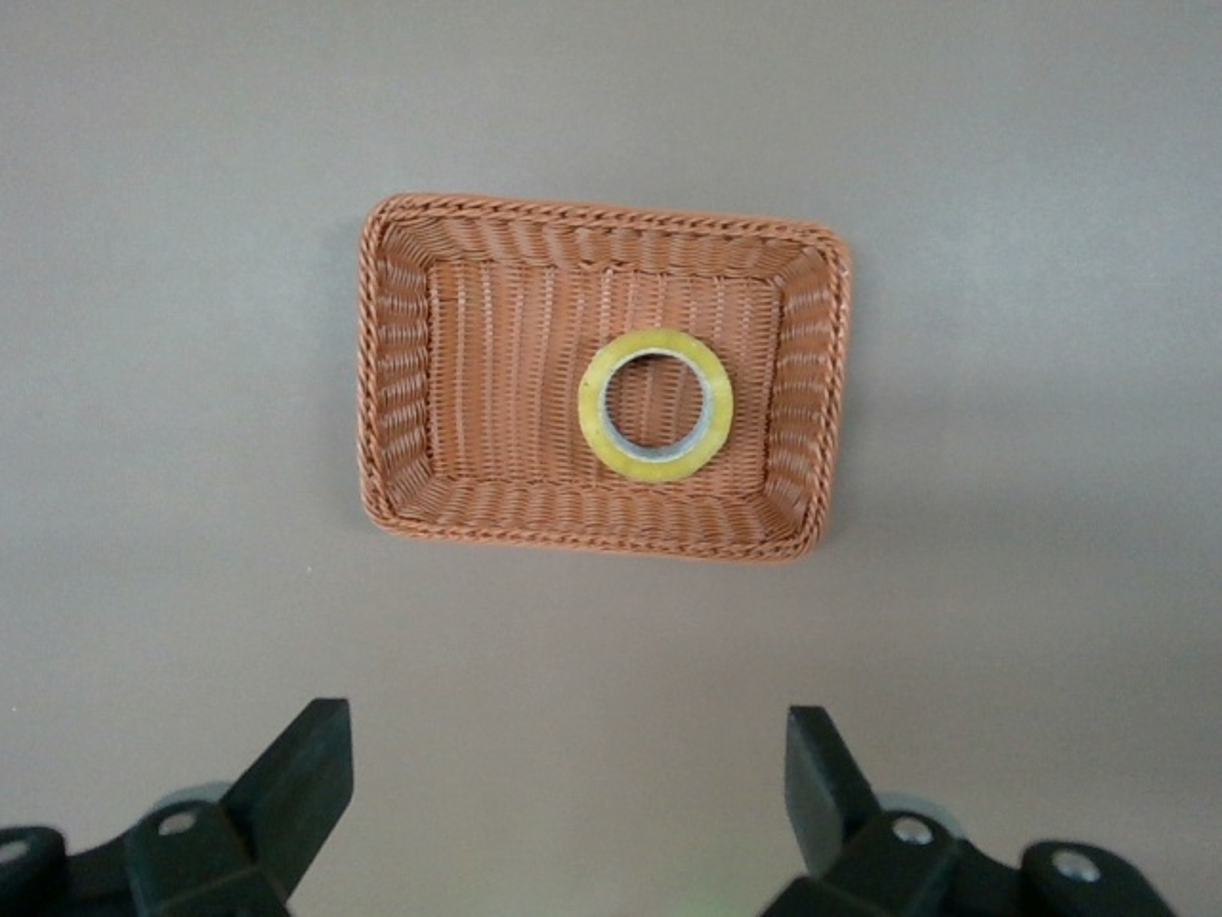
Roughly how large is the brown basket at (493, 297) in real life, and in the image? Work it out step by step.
Physical span ≈ 34.4 cm
Edges: (360, 359), (838, 395)
Span in pixels = √((838 − 360)² + (395 − 359)²) = 479 px
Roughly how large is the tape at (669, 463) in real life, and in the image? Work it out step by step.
Physical span ≈ 11.2 cm
Edges: (655, 329), (655, 482)
Span in pixels = 482 − 329 = 153 px
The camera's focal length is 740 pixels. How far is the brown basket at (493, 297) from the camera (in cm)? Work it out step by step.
Distance = focal length × physical span / span in pixels = 740 × 34.4 / 479 = 53.1 cm
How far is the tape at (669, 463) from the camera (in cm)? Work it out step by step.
Distance = focal length × physical span / span in pixels = 740 × 11.2 / 153 = 54.2 cm
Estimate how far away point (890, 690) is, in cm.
63.3
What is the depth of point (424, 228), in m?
0.528
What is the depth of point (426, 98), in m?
0.554
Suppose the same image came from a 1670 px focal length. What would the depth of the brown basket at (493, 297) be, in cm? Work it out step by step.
Distance = focal length × physical span / span in pixels = 1670 × 34.4 / 479 = 119.9 cm
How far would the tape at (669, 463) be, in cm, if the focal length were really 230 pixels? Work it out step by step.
Distance = focal length × physical span / span in pixels = 230 × 11.2 / 153 = 16.8 cm
